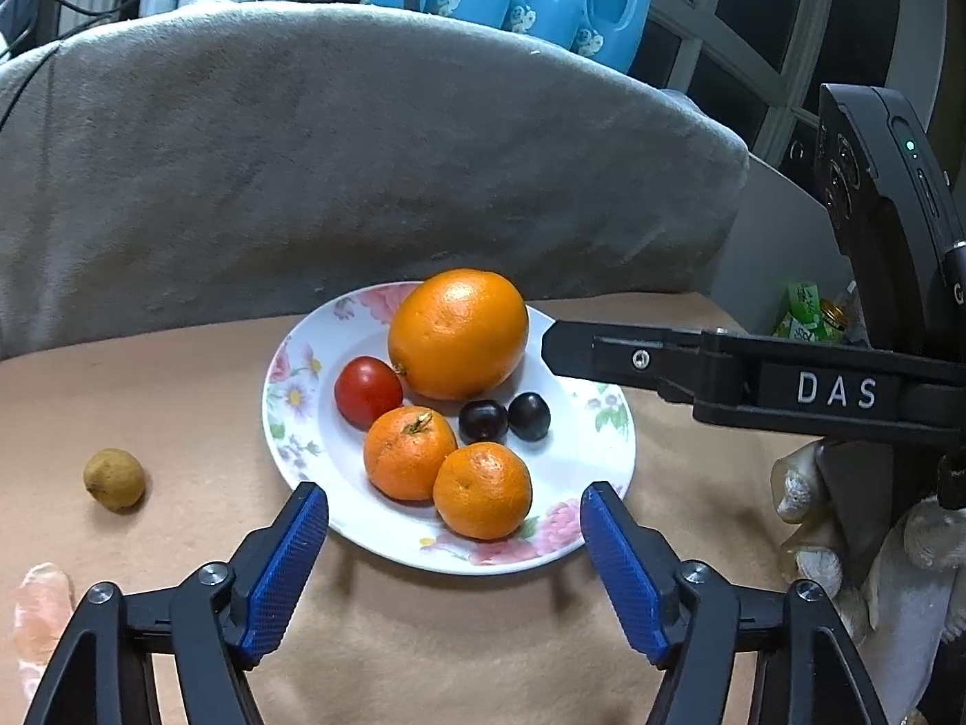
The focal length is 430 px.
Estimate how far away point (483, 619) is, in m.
0.149
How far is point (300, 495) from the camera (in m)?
0.107
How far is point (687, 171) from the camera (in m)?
0.282
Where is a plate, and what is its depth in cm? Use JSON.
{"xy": [587, 445], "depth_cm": 20.2}
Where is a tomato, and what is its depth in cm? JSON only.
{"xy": [368, 388], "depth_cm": 19.2}
